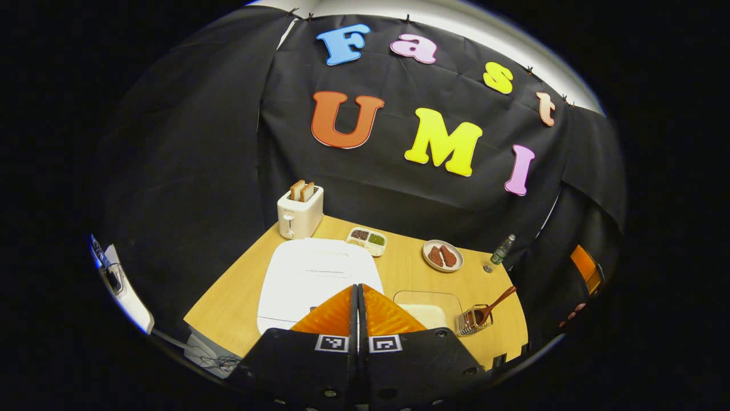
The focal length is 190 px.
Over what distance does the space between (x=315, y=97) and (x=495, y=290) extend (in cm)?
114.8

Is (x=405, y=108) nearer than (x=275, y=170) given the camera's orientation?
Yes

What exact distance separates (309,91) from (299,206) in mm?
582

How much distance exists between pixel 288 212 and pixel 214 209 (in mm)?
425

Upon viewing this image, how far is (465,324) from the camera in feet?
1.00

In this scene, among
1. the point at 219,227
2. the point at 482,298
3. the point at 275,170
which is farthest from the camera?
the point at 275,170

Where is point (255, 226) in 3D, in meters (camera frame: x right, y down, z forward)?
(-0.602, 0.122, 0.878)

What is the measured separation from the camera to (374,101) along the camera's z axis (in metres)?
0.65

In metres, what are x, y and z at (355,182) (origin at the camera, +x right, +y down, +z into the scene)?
(-0.041, -0.120, 0.796)

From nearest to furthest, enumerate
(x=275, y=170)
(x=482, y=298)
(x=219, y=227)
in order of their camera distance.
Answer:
1. (x=482, y=298)
2. (x=219, y=227)
3. (x=275, y=170)

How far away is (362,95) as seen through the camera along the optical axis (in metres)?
0.63

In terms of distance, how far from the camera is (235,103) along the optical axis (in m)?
0.48

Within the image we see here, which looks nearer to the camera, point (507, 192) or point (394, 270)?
point (394, 270)

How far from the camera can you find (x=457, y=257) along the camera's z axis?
63.8 centimetres

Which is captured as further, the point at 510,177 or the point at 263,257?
the point at 510,177

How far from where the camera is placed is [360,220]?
2.804ft

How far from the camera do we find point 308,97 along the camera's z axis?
2.095ft

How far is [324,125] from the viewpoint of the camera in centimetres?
70.2

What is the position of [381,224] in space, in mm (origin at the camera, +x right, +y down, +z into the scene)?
(81, 92, 853)

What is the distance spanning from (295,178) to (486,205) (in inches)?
37.43

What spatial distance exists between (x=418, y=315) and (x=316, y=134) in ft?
2.74

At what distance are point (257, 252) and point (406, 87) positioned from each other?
0.92 m

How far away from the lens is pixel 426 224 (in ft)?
2.77
